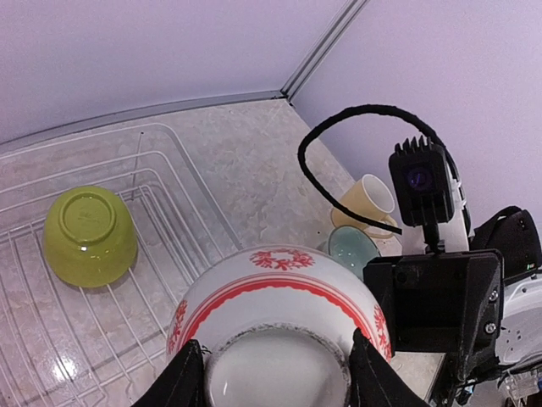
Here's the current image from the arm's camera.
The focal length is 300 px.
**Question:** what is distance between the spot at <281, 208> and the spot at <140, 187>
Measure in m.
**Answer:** About 0.233 meters.

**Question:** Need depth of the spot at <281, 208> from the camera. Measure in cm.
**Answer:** About 50.6 centimeters.

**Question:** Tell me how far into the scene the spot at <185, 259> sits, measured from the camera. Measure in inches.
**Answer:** Estimated at 14.5 inches.

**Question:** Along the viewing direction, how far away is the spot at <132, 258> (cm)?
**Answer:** 29.9 centimeters.

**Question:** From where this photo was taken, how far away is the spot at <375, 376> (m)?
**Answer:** 0.067 meters, roughly.

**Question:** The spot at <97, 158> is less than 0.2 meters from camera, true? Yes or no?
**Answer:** no

